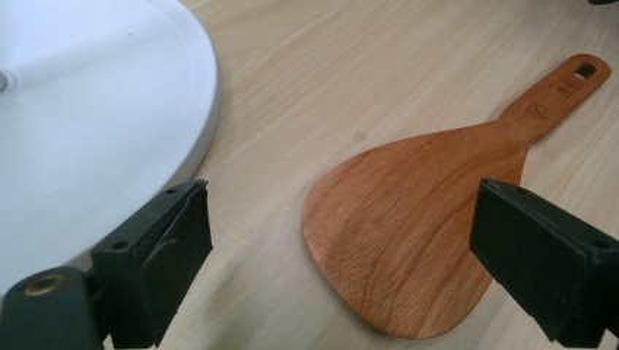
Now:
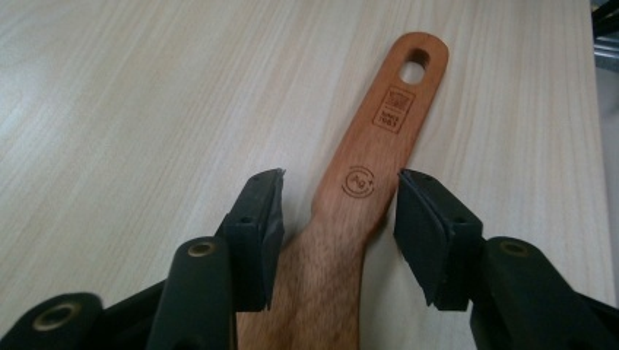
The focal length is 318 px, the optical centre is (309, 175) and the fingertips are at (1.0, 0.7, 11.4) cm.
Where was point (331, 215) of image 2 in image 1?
[513, 120]
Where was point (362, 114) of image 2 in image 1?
[544, 81]
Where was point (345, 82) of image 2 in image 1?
[528, 68]
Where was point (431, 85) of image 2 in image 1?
[595, 83]
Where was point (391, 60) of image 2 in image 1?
[569, 63]
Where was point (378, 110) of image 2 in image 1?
[555, 83]
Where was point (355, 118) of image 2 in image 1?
[539, 82]
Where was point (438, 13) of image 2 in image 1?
[606, 52]
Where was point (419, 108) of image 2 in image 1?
[584, 91]
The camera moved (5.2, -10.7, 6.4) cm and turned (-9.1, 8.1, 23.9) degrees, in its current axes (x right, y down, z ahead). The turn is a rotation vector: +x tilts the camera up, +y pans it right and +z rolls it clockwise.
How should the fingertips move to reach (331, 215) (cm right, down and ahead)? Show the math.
Same point in image 1: (513, 120)
Lens distortion: small
Without the rotation = (513, 120) rotated by (9.1, -8.1, -23.9) degrees = (417, 4)
Shift in y = 4 - 215 = -211 px
Pixels from centre = 4 - 175 = -171 px
Depth = (focal length * move down - pixels from centre * move ahead) / shift = (318 * (-10.7) - (-171) * 6.4) / (-211) = (-3402.6 - (-1094.4)) / (-211) = -2308.2 / (-211) = 10.9 cm
Right of the camera = (x - centre x) * depth / focal length = (331 - 309) * 10.9 / 318 = 0.8 cm
Down from the camera = (y - centre y) * depth / focal length = (215 - 175) * 10.9 / 318 = 1.4 cm
Offset = (right, down, depth) - fingertips = (0.8, 1.4, 10.9) - (1.0, 0.7, 11.4) = (-0.2, 0.7, -0.5) cm
Between the fingers? yes
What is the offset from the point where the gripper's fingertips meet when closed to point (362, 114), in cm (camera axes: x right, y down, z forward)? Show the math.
Same point in image 1: (544, 81)
Lens distortion: small
Without the rotation = (544, 81) rotated by (9.1, -8.1, -23.9) degrees = (431, -46)
Shift in y = -46 - 114 = -160 px
Pixels from centre = -46 - 175 = -221 px
Depth = (focal length * move down - pixels from centre * move ahead) / shift = (318 * (-10.7) - (-221) * 6.4) / (-160) = (-3402.6 - (-1414.4)) / (-160) = -1988.2 / (-160) = 12.4 cm
Right of the camera = (x - centre x) * depth / focal length = (362 - 309) * 12.4 / 318 = 2.1 cm
Down from the camera = (y - centre y) * depth / focal length = (114 - 175) * 12.4 / 318 = -2.4 cm
Offset = (right, down, depth) - fingertips = (2.1, -2.4, 12.4) - (1.0, 0.7, 11.4) = (1.1, -3.1, 1.0) cm
Between the fingers? no
